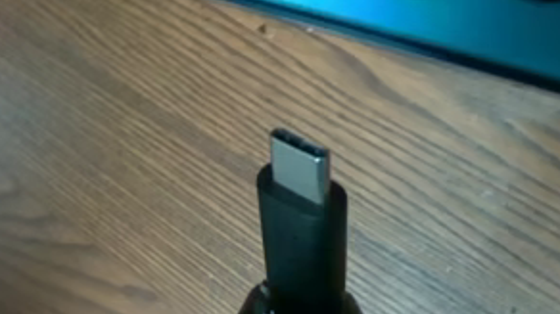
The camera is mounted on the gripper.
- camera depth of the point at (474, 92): 23.8 cm
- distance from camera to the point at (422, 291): 26.1 cm
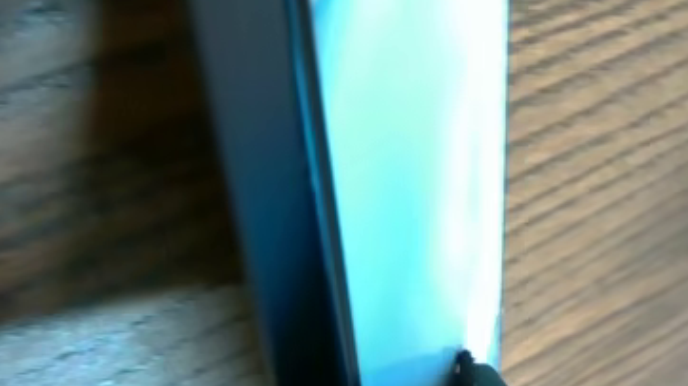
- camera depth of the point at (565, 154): 13.5 cm
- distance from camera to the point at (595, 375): 18.7 cm
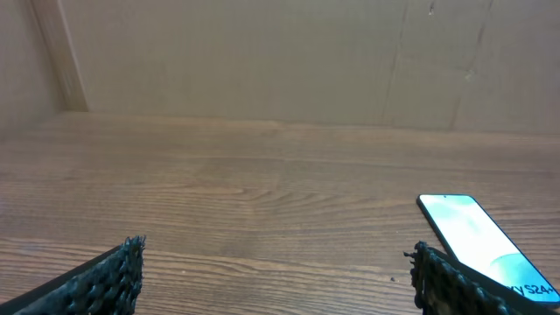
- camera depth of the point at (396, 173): 44.8 cm
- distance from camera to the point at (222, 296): 26.5 cm
